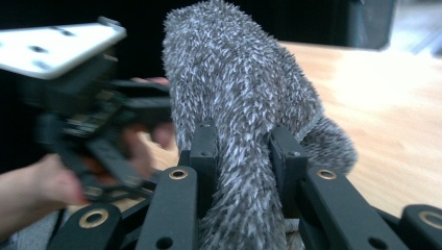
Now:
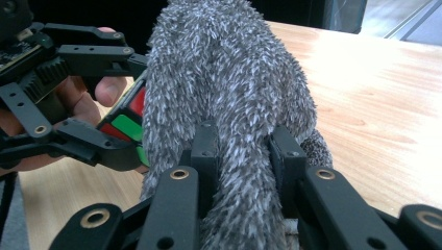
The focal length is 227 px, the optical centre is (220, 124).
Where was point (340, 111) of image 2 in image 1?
[373, 134]
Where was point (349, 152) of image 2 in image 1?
[386, 176]
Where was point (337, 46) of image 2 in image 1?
[365, 66]
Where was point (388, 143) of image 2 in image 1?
[429, 166]
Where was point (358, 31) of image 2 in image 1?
[386, 46]
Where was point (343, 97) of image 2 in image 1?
[375, 118]
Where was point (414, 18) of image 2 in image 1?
out of view
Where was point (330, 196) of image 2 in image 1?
on the gripper
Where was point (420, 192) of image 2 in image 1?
out of view
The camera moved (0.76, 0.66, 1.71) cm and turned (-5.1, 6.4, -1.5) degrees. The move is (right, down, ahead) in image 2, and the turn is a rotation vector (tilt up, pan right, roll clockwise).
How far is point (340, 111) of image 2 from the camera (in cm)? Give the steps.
Same point in image 1: (373, 134)
Lens distortion: small
With the camera's turn undone = (373, 134) rotated by (5.1, -6.4, 1.5) degrees = (338, 117)
Shift in y = 117 − 111 = 6 px, too small to triangulate
Estimated depth ≈ 29.0 cm
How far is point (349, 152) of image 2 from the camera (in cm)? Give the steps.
Same point in image 1: (386, 176)
Lens distortion: small
With the camera's turn undone = (386, 176) rotated by (5.1, -6.4, 1.5) degrees = (347, 156)
Shift in y = 156 − 152 = 4 px, too small to triangulate
Estimated depth ≈ 24.0 cm
